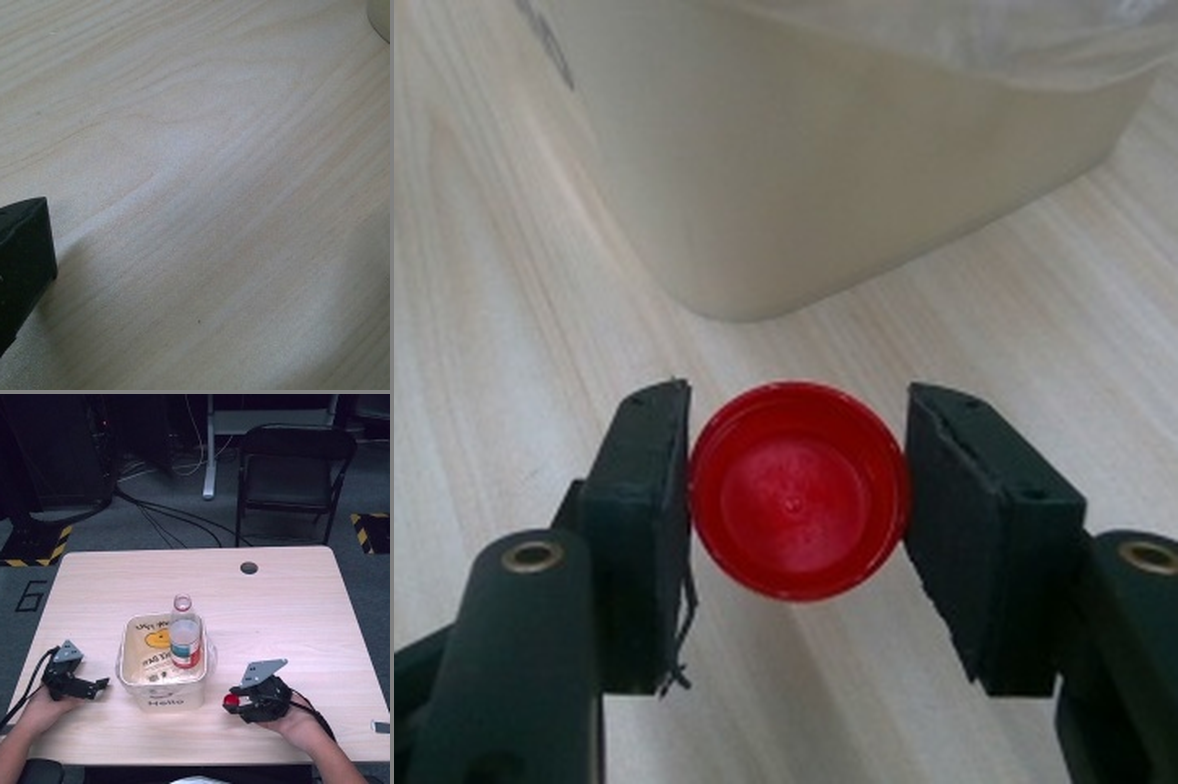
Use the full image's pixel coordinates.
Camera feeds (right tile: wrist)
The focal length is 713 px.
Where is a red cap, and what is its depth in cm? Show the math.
Position in the image: (797, 491)
Edge pixels: (799, 384), (799, 599)
Apparent size = 599 - 384 = 215 px
True size ≈ 2.8 cm
Distance from the camera = focal length * true size / apparent size = 713 * 2.8 / 215 = 9.3 cm
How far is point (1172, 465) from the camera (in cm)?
15.0
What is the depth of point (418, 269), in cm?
18.5
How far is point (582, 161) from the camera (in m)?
0.200
